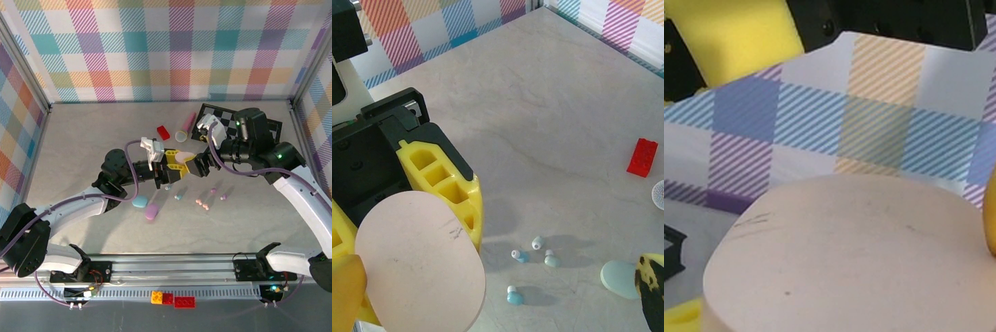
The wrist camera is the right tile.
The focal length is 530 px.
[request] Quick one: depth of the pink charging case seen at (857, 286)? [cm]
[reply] 6 cm
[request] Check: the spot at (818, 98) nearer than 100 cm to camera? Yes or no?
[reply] Yes
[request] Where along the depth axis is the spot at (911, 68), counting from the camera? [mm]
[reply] 656 mm
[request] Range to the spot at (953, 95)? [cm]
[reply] 66 cm
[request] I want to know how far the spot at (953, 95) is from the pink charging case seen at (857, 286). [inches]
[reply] 25 in
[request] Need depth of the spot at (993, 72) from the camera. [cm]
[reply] 64 cm
